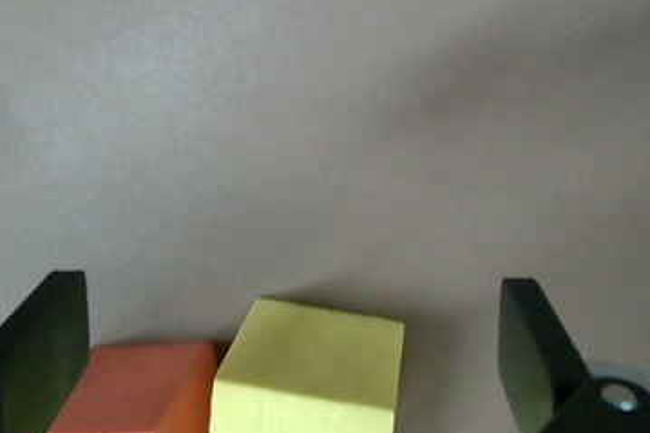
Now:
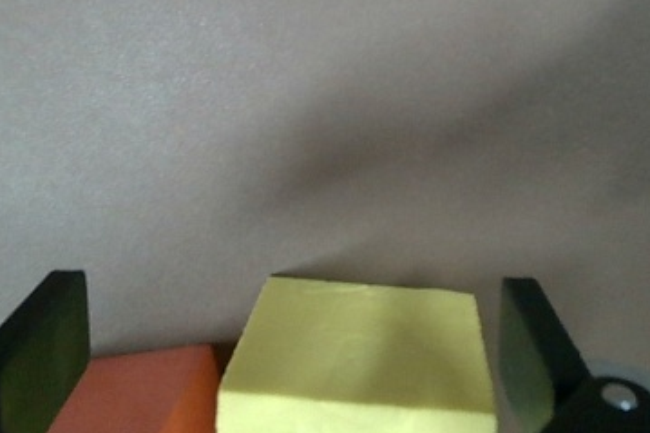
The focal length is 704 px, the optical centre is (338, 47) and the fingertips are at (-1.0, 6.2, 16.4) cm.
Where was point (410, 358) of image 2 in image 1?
[351, 369]
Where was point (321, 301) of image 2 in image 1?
[293, 319]
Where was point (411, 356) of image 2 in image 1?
[352, 367]
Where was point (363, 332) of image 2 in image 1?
[320, 343]
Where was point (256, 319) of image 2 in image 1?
[245, 329]
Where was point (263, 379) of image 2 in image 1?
[246, 374]
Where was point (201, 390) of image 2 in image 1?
[203, 377]
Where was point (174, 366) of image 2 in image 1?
[184, 358]
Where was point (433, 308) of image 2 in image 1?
[372, 330]
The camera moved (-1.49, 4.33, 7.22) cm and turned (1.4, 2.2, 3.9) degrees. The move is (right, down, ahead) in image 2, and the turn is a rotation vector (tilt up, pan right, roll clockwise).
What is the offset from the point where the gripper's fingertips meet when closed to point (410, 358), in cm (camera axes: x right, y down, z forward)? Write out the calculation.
Match in image 1: (351, 369)
Lens distortion: small
Corrected for the turn = (351, 369) rotated by (-1.4, -2.2, -3.9) degrees = (347, 389)
Parallax in x = 347 - 410 = -63 px
Pixels from centre = 347 - 338 = 9 px
Depth = (focal length · move right - pixels from centre · move ahead) / parallax = (704 · (-1.49) - 9 · 7.22) / (-63) = (-1048.96 - 64.98) / (-63) = -1113.94 / (-63) = 17.7 cm
Right of the camera = (x - centre x) · depth / focal length = (410 - 338) · 17.7 / 704 = 1.8 cm
Down from the camera = (y - centre y) · depth / focal length = (358 - 47) · 17.7 / 704 = 7.8 cm
Offset = (right, down, depth) - fingertips = (1.8, 7.8, 17.7) - (-1.0, 6.2, 16.4) = (2.8, 1.6, 1.3) cm
Between the fingers? no
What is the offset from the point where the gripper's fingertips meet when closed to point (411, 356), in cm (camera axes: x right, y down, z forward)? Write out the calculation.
Match in image 1: (352, 367)
Lens distortion: small
Corrected for the turn = (352, 367) rotated by (-1.4, -2.2, -3.9) degrees = (348, 387)
Parallax in x = 348 - 411 = -63 px
Pixels from centre = 348 - 338 = 10 px
Depth = (focal length · move right - pixels from centre · move ahead) / parallax = (704 · (-1.49) - 10 · 7.22) / (-63) = (-1048.96 - 72.2) / (-63) = -1121.16 / (-63) = 17.8 cm
Right of the camera = (x - centre x) · depth / focal length = (411 - 338) · 17.8 / 704 = 1.8 cm
Down from the camera = (y - centre y) · depth / focal length = (356 - 47) · 17.8 / 704 = 7.8 cm
Offset = (right, down, depth) - fingertips = (1.8, 7.8, 17.8) - (-1.0, 6.2, 16.4) = (2.8, 1.6, 1.4) cm
Between the fingers? maybe
